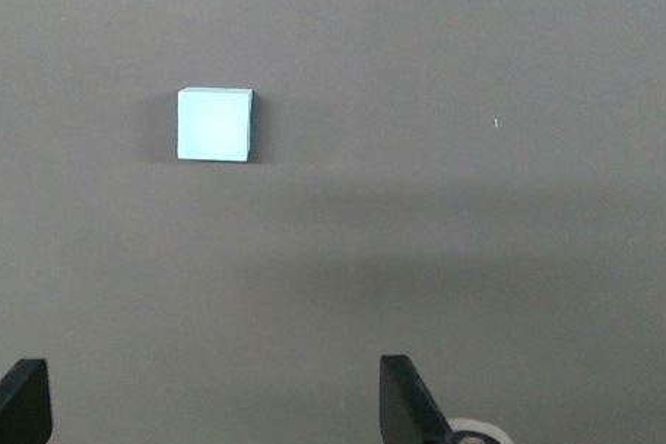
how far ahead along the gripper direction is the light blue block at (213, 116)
The light blue block at (213, 116): 325 mm.
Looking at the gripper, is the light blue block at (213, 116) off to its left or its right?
Left, no doubt.
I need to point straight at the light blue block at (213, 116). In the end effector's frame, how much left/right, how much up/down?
Move 23 mm to the left and 88 mm up.
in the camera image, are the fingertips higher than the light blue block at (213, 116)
No.
